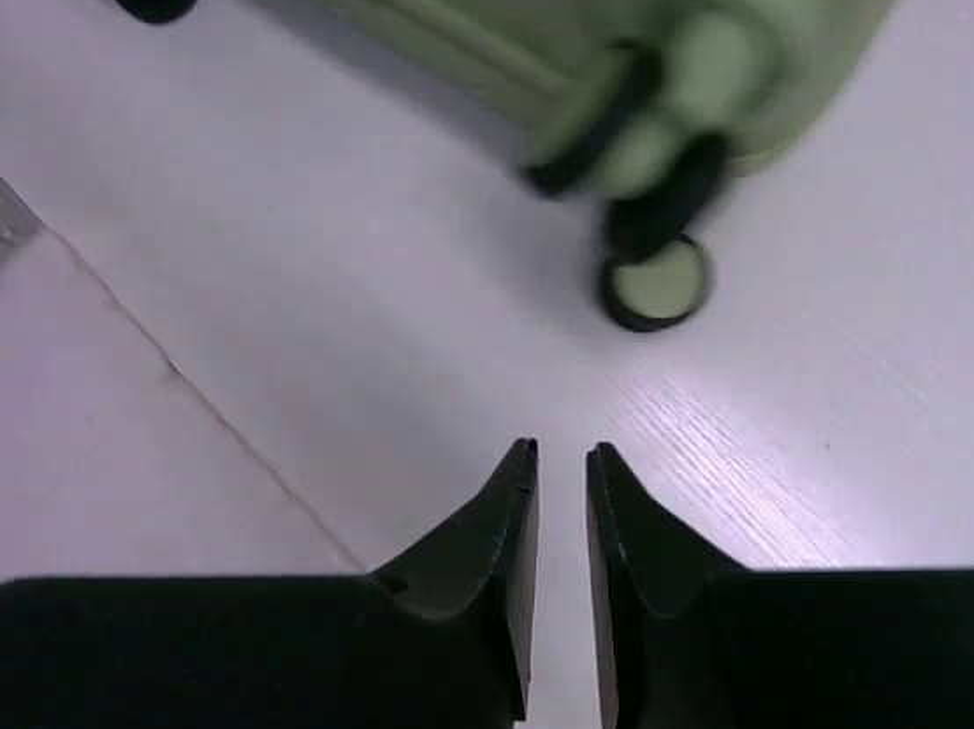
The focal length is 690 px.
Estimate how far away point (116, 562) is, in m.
0.40
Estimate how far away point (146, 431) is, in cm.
40.5
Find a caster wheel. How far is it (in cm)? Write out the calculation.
Pixel: (654, 294)
Edge pixels: (600, 304), (711, 271)
Size in the image = sqrt((711 - 600)^2 + (304 - 271)^2) = 116 px
True size ≈ 6.7 cm
Depth = focal length * true size / size in the image = 690 * 6.7 / 116 = 39.9 cm
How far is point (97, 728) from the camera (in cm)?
3.0
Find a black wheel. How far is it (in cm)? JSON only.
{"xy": [159, 2], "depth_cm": 43.7}
